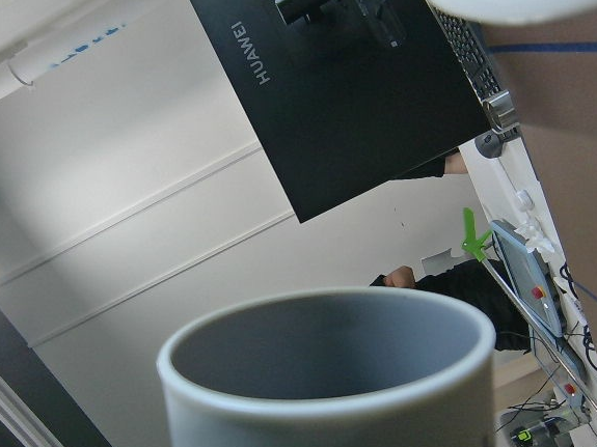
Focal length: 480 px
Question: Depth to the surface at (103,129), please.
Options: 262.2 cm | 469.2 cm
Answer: 262.2 cm

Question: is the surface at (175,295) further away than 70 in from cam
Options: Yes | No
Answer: Yes

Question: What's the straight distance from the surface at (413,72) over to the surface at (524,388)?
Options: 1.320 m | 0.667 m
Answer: 1.320 m

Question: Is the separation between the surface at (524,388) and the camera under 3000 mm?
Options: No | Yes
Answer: Yes

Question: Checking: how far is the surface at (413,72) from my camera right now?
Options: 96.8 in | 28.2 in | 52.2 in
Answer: 28.2 in

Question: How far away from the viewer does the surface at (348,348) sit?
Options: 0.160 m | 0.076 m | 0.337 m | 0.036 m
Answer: 0.160 m

